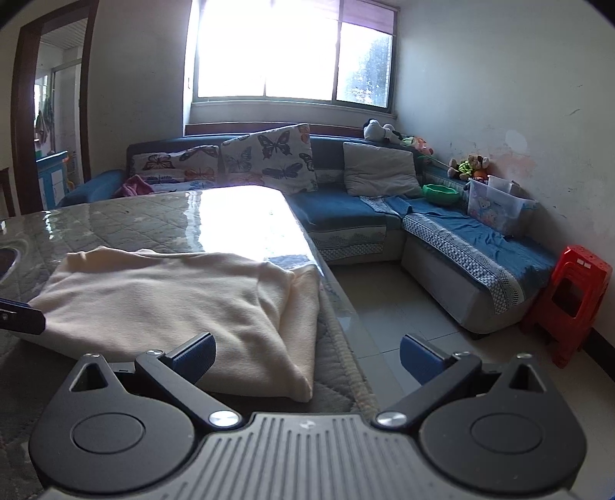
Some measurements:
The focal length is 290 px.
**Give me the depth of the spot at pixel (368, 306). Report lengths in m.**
The depth is 1.390m.

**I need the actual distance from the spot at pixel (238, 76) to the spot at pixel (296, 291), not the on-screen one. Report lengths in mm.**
It's about 2789mm.

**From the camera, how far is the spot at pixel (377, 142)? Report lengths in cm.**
Roughly 209.9cm from the viewpoint.

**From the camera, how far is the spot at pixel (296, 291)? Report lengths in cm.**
Close to 25.5cm.

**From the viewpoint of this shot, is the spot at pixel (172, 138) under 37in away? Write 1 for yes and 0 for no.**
0

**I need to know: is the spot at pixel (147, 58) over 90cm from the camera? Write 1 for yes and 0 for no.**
1

